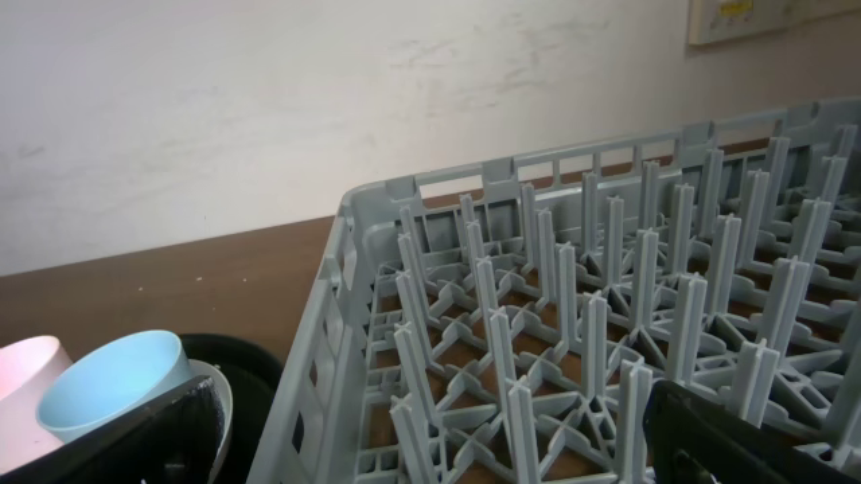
Suppose someone pokes the small pink cup at [34, 358] so it slides right in the picture; does it go away from the centre or toward the centre of the frame?
toward the centre

To slide the blue cup at [136, 367] toward the centre of the photo, which side of it should I push, right or left?
left

